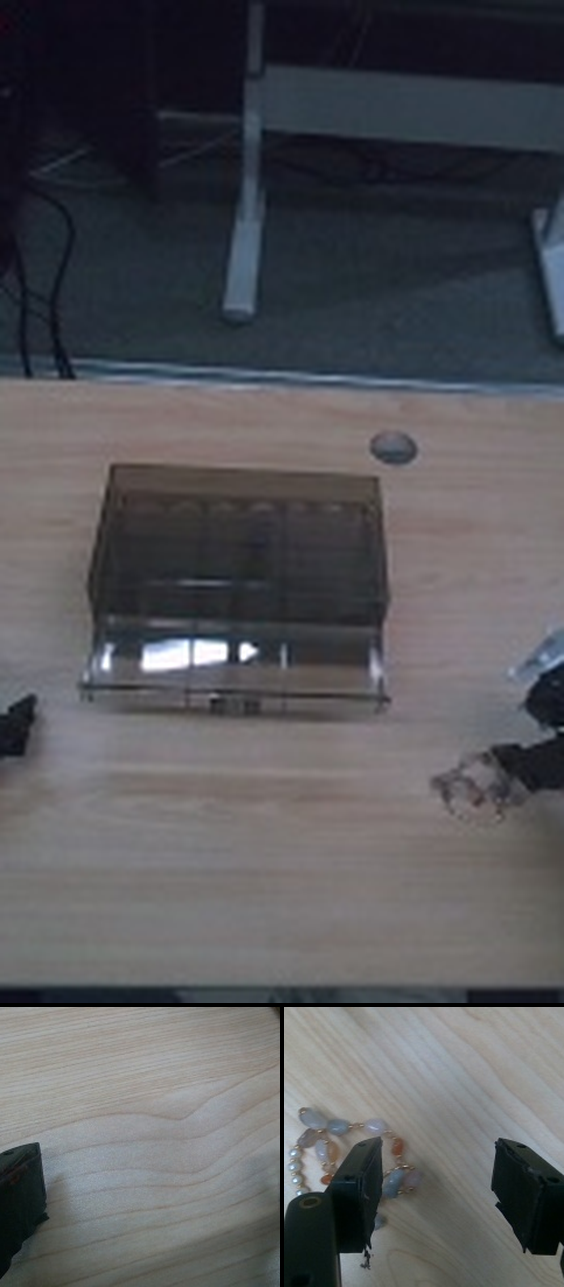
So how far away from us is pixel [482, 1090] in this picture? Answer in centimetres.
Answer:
It's 14.8 cm away.
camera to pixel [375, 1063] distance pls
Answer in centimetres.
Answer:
The depth is 14.2 cm.
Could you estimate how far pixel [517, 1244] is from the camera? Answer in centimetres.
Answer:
About 14.2 cm.
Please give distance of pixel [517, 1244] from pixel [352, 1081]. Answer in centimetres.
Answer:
Around 12.9 cm.
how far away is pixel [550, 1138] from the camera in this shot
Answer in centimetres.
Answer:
Estimated at 15.0 cm.
